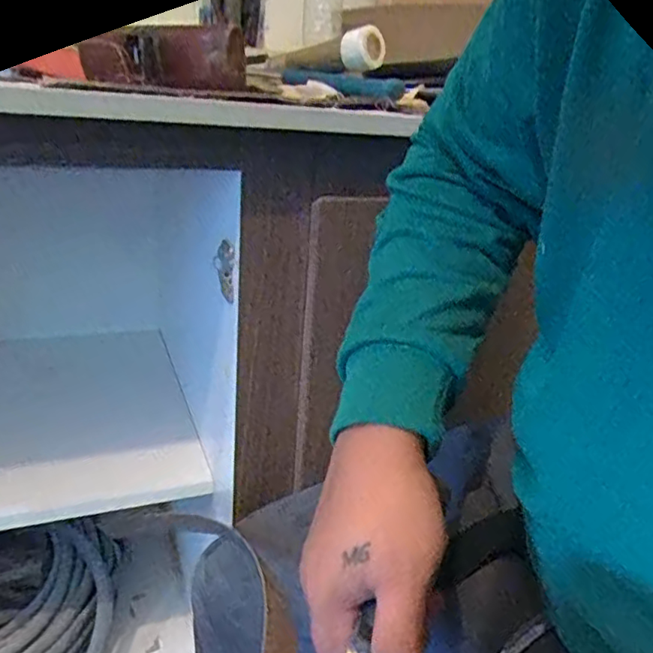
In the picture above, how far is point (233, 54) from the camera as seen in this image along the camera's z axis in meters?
0.457

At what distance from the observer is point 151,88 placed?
449mm

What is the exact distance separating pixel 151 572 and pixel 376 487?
2.690 feet

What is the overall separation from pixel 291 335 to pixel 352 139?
0.177 metres

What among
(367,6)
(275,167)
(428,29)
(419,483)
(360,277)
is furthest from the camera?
(428,29)

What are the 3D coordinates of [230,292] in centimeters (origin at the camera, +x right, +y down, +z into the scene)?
(-8.5, -3.0, 52.1)

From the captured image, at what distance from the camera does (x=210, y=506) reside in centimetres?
67.8

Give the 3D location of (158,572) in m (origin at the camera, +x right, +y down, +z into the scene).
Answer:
(-0.279, 0.409, 0.986)

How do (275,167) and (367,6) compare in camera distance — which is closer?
(275,167)

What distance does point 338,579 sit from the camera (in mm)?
289

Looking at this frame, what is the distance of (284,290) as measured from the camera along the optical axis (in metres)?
0.514

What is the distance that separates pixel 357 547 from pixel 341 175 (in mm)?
310

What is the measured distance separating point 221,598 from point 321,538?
0.801ft

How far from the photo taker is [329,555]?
297 millimetres

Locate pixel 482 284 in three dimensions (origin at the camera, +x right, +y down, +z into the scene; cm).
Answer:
(9.7, -2.6, 36.9)

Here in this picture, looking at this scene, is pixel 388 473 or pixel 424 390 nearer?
pixel 388 473

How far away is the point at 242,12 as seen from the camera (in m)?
0.890

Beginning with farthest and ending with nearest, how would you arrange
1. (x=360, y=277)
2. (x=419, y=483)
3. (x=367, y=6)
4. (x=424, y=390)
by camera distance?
1. (x=367, y=6)
2. (x=360, y=277)
3. (x=424, y=390)
4. (x=419, y=483)

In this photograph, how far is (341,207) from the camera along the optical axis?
0.496 metres

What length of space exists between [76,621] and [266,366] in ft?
1.735

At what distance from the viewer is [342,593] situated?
0.953ft

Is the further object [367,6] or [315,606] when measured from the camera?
[367,6]

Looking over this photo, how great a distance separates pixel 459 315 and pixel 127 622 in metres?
0.843
